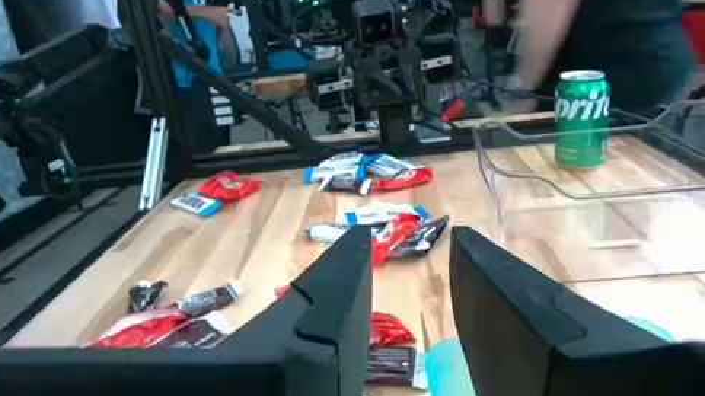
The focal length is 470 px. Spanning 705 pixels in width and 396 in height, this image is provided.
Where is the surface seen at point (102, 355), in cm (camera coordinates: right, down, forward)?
(-1.9, 1.2, 3.7)

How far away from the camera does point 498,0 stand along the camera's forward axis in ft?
11.34

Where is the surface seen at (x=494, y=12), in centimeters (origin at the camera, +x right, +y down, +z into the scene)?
(109.2, -142.7, 350.0)

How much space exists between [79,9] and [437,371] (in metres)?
3.10

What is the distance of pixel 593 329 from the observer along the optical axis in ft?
0.20

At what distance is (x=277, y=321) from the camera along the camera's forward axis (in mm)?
66

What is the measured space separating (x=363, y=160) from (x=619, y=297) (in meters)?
0.42

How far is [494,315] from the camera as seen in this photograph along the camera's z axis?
0.08 m

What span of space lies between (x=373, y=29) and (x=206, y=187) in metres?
0.33

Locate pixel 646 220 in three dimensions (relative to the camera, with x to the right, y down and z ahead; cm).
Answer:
(23.4, 1.8, 36.4)

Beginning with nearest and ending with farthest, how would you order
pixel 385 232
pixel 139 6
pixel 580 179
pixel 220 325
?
1. pixel 220 325
2. pixel 385 232
3. pixel 580 179
4. pixel 139 6

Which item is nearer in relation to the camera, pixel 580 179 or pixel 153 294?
pixel 153 294

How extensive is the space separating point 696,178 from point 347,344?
0.62m

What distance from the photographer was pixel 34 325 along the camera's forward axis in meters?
0.45

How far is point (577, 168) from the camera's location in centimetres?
60.2

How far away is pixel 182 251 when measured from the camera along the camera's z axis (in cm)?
54.8

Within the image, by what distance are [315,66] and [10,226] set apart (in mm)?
2723

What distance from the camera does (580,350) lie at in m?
0.06

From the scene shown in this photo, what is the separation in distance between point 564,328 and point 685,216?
0.38 meters

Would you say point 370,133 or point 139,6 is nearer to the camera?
point 139,6

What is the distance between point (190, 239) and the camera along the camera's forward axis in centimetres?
57.4

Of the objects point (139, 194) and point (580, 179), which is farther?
point (139, 194)

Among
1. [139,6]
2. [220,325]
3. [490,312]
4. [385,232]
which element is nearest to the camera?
[490,312]
